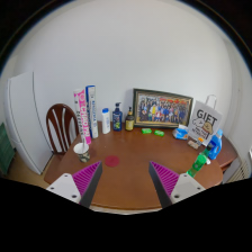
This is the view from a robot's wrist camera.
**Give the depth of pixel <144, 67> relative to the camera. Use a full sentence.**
The camera is separated from pixel <144, 67> by 747 mm.

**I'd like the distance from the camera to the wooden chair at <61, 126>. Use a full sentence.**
The wooden chair at <61, 126> lies at roughly 871 mm from the camera.

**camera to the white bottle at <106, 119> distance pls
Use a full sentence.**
Looking through the camera, the white bottle at <106, 119> is about 761 mm away.

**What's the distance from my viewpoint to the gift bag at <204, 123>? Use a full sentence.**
In this image, the depth of the gift bag at <204, 123> is roughly 668 mm.

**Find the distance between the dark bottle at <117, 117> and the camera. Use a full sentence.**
The range from the camera to the dark bottle at <117, 117> is 785 mm.

